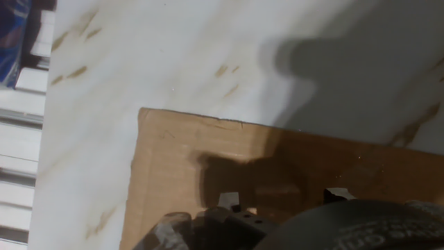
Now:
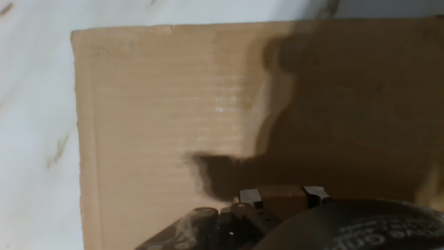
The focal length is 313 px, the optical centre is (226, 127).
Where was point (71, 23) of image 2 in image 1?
[143, 101]
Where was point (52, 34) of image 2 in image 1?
[120, 106]
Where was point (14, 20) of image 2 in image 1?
[84, 84]
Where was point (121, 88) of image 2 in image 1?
[178, 174]
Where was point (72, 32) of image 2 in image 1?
[141, 108]
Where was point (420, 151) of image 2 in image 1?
out of view
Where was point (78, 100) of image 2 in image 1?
[132, 177]
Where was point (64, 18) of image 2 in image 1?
[136, 93]
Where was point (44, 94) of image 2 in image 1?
[99, 164]
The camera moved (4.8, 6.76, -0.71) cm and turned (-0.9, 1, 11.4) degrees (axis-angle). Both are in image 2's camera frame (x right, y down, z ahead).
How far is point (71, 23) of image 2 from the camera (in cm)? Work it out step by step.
In image 1: (143, 101)
Lens distortion: small
Corrected for the turn = (143, 101) rotated by (0.9, -1, -11.4) degrees = (133, 114)
Disparity in y = 114 - 23 = 91 px
Pixels from centre = 114 - 127 = -13 px
Depth = (focal length · move down - pixels from centre · move ahead) / disparity = (313 · 6.76 - (-13) · (-0.71)) / 91 = (2115.88 - 9.23) / 91 = 2106.65 / 91 = 23.2 cm
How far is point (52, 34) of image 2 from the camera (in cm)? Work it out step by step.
In image 1: (120, 106)
Lens distortion: small
Corrected for the turn = (120, 106) rotated by (0.9, -1, -11.4) degrees = (111, 123)
Disparity in y = 123 - 34 = 89 px
Pixels from centre = 123 - 127 = -4 px
Depth = (focal length · move down - pixels from centre · move ahead) / disparity = (313 · 6.76 - (-4) · (-0.71)) / 89 = (2115.88 - 2.84) / 89 = 2113.04 / 89 = 23.7 cm
